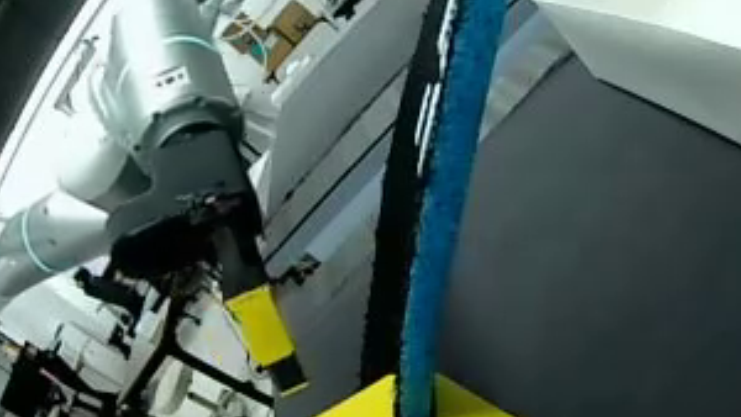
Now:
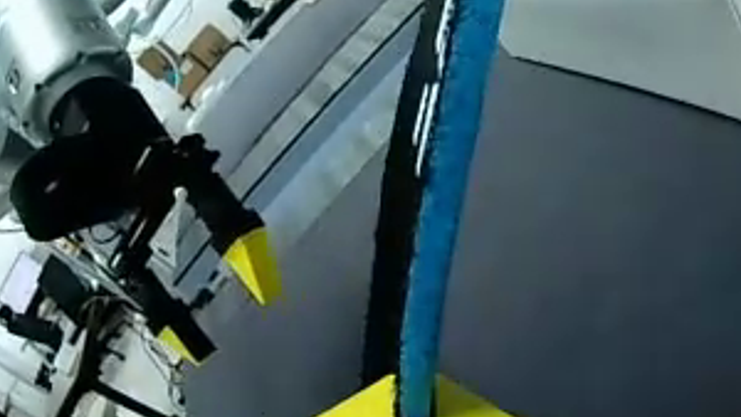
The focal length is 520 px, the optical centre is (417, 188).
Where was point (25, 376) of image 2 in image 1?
[98, 336]
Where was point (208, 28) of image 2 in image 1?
[293, 3]
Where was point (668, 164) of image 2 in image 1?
[724, 205]
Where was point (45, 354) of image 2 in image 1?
[121, 316]
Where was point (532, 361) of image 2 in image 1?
[590, 371]
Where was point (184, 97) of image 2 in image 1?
[268, 71]
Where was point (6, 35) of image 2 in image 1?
[130, 80]
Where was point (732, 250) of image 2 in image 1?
out of view
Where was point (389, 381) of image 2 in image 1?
on the gripper
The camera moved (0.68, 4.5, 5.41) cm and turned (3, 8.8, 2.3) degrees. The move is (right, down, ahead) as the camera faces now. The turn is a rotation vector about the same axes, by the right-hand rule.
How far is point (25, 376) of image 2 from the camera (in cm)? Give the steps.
In image 1: (98, 336)
Lens distortion: too large to triangulate
Depth by eye ≈ 411.3 cm
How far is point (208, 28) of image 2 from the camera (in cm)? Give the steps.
In image 1: (293, 3)
Lens distortion: too large to triangulate
Depth by eye ≈ 391.5 cm
